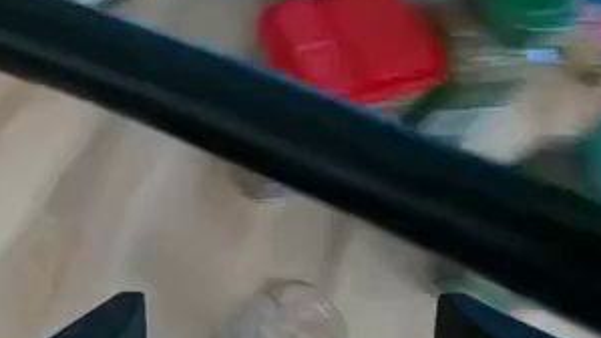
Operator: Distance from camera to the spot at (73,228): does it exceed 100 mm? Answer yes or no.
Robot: yes
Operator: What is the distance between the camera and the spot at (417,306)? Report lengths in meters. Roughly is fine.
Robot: 0.29 m or so.
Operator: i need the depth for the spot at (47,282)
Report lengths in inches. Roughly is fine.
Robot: Maybe 10 in.
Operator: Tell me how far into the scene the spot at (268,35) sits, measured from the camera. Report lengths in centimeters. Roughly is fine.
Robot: Approximately 24 cm.
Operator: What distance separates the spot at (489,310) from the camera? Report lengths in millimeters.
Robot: The depth is 98 mm.
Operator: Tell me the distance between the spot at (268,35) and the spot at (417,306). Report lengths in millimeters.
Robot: Straight line: 139 mm.
